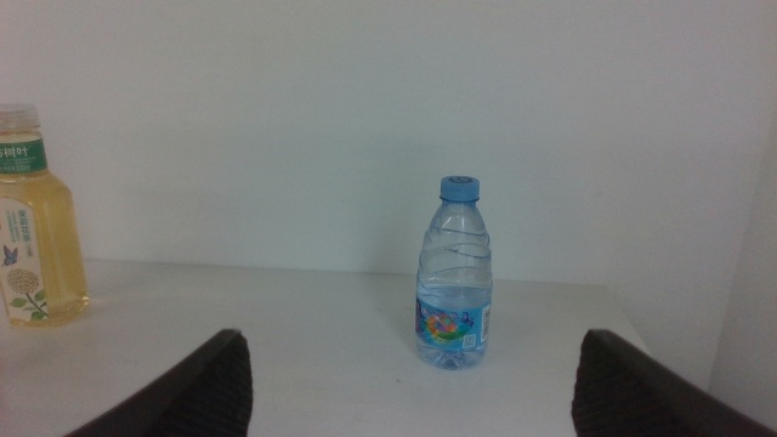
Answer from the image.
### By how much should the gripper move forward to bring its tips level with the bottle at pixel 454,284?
31.1 cm

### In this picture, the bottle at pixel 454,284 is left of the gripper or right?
Right

